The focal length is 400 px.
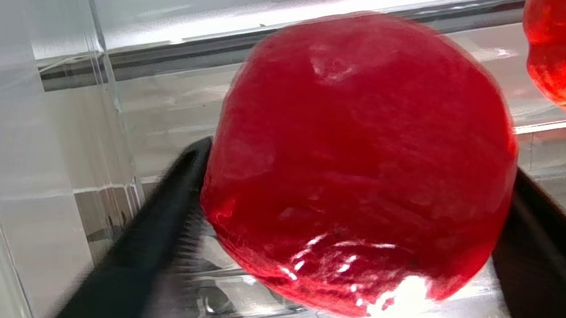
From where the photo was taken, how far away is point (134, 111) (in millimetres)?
225

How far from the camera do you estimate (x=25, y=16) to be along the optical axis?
17.7 centimetres

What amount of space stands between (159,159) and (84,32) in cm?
7.9

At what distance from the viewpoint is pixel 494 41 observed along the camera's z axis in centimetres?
20.5

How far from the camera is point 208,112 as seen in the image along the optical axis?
222mm

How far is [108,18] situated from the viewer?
176 mm

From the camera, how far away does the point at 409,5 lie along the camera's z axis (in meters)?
0.175

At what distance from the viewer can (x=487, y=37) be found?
20.5 centimetres

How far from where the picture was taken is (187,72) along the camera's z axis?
21.6 cm

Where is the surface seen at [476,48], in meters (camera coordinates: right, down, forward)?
(0.104, -0.060, 0.207)

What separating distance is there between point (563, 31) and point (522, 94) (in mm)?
106

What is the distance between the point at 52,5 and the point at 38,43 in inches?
0.81

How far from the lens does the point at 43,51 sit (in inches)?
7.42

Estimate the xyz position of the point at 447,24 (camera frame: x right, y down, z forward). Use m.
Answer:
(0.087, -0.072, 0.205)

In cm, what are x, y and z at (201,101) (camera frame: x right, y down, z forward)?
(-4.5, -3.2, 22.1)
